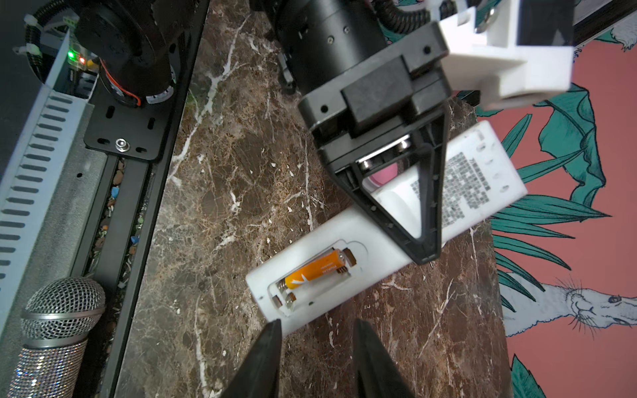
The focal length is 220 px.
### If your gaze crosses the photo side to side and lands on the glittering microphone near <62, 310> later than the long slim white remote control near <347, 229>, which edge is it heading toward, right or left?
Left

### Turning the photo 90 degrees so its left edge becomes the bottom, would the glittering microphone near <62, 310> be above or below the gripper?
Below

